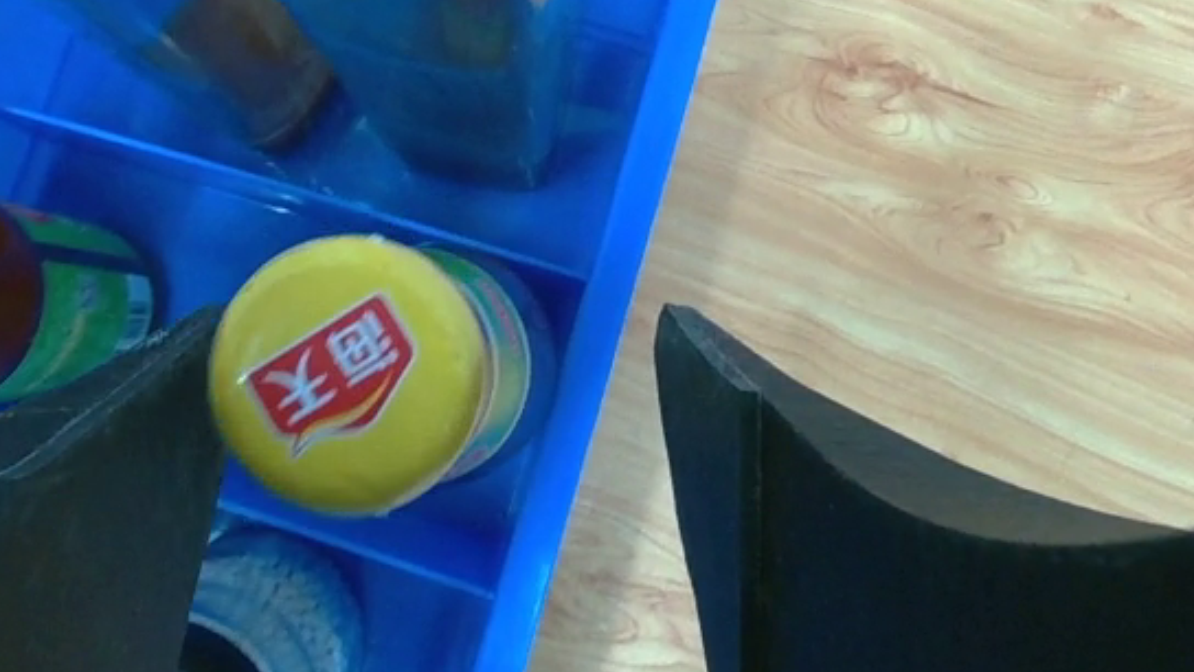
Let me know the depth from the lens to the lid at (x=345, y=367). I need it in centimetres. Approximately 10.8 cm
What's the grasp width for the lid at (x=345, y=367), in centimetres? Approximately 3.2 cm
